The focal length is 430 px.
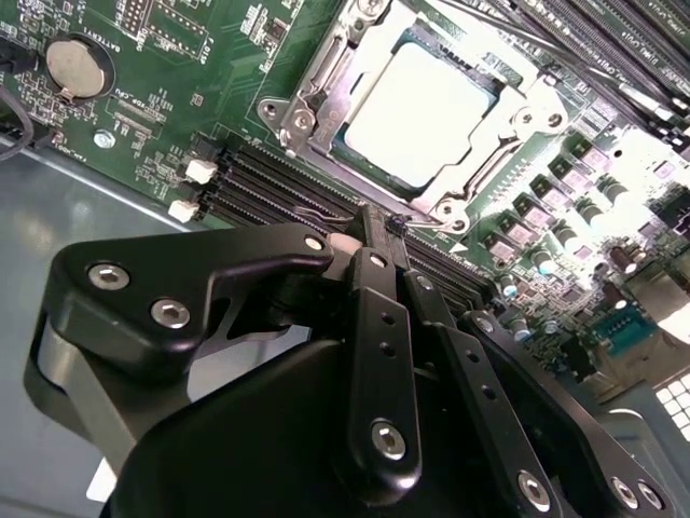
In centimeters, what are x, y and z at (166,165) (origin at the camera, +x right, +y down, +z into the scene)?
(-7.4, -3.8, 17.9)

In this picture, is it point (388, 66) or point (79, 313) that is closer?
point (79, 313)

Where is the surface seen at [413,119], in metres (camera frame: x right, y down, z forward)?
(0.026, -0.050, 0.156)

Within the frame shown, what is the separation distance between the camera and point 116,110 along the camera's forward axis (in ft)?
0.544

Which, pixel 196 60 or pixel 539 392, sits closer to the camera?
pixel 539 392

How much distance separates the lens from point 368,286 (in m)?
0.104

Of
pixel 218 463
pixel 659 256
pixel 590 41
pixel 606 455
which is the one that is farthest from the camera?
pixel 659 256

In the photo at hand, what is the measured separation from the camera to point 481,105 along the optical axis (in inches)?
6.03

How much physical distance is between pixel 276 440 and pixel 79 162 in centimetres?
16.8

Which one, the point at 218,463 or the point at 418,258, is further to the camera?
the point at 418,258

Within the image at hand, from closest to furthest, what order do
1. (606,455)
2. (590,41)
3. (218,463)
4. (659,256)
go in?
(218,463) → (606,455) → (590,41) → (659,256)

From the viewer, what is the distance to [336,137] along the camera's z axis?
165 mm

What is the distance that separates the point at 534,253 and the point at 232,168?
14.1 cm

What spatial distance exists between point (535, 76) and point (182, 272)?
14.1cm

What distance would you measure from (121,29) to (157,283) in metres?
0.122

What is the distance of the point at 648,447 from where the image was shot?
18.2 cm

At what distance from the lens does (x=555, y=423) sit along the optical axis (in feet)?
0.302

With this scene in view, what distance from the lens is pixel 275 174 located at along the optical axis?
175mm

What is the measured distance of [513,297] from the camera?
0.701 feet

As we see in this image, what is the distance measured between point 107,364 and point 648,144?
197 millimetres

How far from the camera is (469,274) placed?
0.203 m

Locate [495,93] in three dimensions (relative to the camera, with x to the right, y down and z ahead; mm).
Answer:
(55, -59, 153)

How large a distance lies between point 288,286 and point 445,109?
0.305 feet
